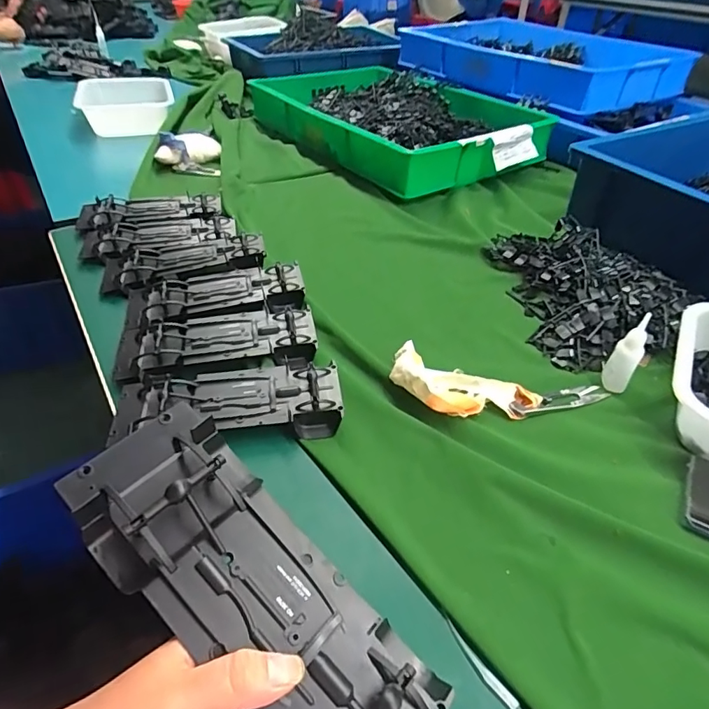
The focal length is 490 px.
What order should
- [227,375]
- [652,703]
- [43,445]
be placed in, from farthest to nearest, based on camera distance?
[43,445] → [227,375] → [652,703]

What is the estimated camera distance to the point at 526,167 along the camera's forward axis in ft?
2.927

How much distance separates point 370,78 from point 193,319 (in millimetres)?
871

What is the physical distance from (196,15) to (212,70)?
0.735m

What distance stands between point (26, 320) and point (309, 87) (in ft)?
3.552

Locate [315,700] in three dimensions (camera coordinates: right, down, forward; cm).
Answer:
(-1.6, 14.3, 20.1)

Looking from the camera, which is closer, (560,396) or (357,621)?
(357,621)

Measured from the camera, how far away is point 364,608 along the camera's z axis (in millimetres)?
226

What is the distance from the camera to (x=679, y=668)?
0.964 feet

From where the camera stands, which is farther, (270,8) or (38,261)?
(270,8)

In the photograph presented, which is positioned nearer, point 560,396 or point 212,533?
point 212,533

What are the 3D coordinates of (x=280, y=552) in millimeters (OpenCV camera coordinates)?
(-35, 94, 231)

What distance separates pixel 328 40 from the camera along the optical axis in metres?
1.197

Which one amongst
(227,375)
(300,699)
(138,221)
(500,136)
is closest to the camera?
(300,699)

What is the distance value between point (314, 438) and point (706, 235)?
0.516 m

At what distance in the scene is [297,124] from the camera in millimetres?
952

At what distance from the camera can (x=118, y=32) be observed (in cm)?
175.5

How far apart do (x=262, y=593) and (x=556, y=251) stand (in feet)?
1.765

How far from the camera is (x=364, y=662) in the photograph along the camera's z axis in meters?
0.214

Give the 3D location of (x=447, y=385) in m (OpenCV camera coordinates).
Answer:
(0.087, 0.029, 0.457)

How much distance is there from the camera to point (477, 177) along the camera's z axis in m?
0.816

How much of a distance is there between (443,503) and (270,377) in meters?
0.187

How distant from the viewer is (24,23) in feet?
5.078
